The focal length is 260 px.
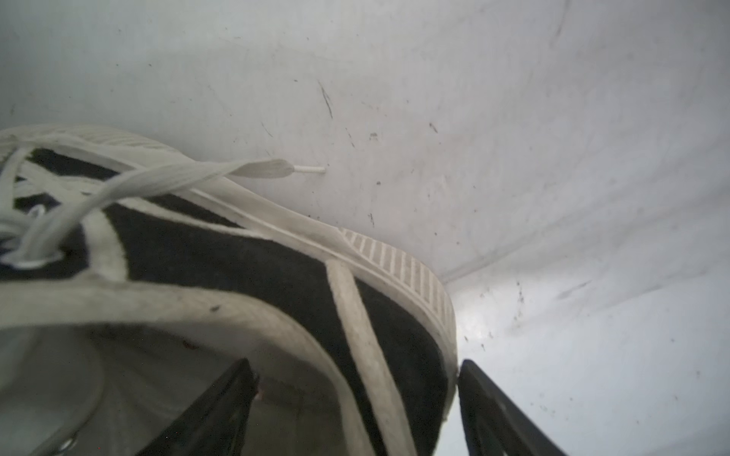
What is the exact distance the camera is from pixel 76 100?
0.477ft

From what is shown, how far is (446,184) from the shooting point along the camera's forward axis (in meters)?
0.12

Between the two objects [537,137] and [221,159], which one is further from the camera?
[221,159]

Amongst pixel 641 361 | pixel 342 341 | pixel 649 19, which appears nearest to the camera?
pixel 342 341

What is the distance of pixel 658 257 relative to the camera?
115 mm

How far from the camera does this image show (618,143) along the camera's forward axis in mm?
110

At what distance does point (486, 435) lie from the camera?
0.258 feet

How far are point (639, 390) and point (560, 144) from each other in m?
0.12

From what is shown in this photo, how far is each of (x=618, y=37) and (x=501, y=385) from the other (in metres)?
0.16

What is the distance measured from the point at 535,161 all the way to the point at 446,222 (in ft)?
0.15

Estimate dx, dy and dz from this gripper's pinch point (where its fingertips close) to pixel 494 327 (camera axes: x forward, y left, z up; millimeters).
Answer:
(36, -71, 2)

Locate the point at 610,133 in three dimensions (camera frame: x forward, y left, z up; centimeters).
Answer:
(10.9, -11.0, 3.7)

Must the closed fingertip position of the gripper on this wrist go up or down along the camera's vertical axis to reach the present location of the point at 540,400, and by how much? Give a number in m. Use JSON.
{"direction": "down", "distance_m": 0.034}

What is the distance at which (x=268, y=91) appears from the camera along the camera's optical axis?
128 mm

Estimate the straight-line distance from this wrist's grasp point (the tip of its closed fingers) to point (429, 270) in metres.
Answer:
0.06

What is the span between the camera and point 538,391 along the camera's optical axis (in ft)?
0.44

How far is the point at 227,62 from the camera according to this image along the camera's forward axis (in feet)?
0.42

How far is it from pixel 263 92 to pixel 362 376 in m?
0.13

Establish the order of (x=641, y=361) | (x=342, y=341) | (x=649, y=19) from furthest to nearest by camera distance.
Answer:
(x=641, y=361), (x=649, y=19), (x=342, y=341)

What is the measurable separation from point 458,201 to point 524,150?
3.5cm

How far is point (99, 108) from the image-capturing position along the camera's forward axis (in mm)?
144

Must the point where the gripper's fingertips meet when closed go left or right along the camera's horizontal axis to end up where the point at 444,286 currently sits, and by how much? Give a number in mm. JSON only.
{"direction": "right", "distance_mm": 45}

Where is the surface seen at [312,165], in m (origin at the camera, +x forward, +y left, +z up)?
(0.131, 0.022, 0.029)

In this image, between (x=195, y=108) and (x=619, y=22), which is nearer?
(x=619, y=22)

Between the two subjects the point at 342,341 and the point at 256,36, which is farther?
the point at 256,36

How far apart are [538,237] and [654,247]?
48mm

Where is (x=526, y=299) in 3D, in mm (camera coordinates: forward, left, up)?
(127, -85, -33)
